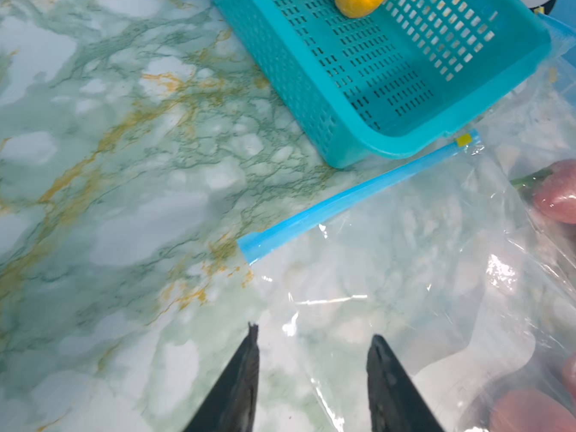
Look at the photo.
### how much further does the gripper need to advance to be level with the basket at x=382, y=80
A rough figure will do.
12 in.

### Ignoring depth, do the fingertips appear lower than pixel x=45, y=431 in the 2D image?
No.

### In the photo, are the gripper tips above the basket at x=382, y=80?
No.

